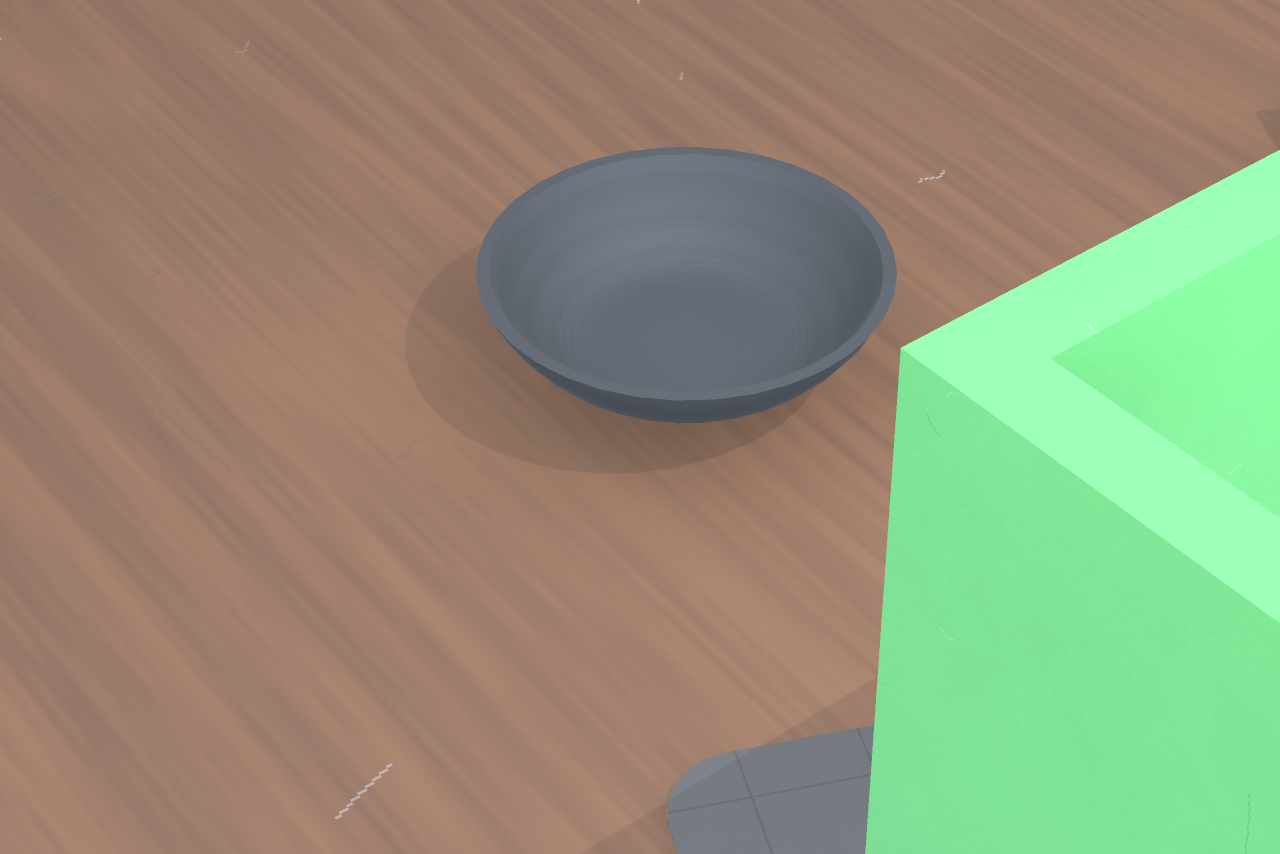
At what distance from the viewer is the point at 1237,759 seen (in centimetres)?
33.4

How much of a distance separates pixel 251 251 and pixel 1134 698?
35.9 centimetres

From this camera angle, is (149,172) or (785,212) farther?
(149,172)

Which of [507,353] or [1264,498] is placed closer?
[1264,498]

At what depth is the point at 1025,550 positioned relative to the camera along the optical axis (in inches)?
13.86

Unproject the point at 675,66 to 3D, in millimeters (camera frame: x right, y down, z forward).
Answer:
(9, -95, 721)

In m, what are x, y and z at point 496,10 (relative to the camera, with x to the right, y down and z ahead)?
(-0.039, -0.113, 0.743)

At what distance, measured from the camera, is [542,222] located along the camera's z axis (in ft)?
2.085

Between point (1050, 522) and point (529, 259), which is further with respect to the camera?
point (529, 259)

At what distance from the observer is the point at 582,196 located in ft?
2.107

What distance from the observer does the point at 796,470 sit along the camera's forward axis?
59.7 cm

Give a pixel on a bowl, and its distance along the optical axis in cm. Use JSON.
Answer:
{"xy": [686, 281], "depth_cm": 64.3}

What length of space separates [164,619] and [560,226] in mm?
139

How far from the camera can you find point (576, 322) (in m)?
0.630

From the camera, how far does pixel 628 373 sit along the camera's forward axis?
2.024 ft

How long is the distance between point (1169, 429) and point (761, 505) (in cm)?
21.2

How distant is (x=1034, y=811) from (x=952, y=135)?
0.345 m

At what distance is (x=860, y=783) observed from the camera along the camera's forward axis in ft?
1.725
